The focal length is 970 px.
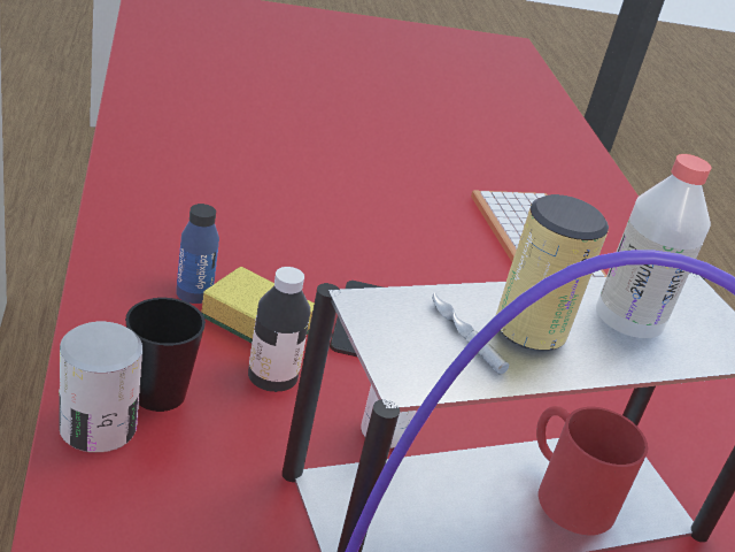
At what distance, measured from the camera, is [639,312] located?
86.2 centimetres

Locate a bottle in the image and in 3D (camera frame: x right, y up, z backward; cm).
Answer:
[664, 229], at (25.2, 3.9, -81.7)

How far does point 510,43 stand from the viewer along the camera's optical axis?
2.16 meters

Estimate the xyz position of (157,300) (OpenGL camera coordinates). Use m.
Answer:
(-0.216, -0.025, -1.010)

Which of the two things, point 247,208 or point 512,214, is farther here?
point 512,214

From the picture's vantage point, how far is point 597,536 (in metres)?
0.97

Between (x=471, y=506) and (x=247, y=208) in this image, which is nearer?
(x=471, y=506)

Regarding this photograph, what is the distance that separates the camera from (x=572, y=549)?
953 mm

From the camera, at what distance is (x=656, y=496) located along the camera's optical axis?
1037 mm

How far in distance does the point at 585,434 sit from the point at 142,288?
1.799 ft

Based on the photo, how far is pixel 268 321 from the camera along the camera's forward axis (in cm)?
102.3

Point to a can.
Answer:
(544,253)

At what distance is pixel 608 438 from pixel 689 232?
277mm

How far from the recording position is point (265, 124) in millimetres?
1603

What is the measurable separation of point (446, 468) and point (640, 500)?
212mm

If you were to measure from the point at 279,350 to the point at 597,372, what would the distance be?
0.36 m

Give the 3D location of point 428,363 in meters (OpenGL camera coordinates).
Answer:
(0.050, -0.071, -0.790)

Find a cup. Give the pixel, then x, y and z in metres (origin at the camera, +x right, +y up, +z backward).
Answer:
(161,359), at (-0.203, -0.082, -0.964)

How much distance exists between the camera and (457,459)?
102.8 cm

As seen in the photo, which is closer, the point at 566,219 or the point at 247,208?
the point at 566,219
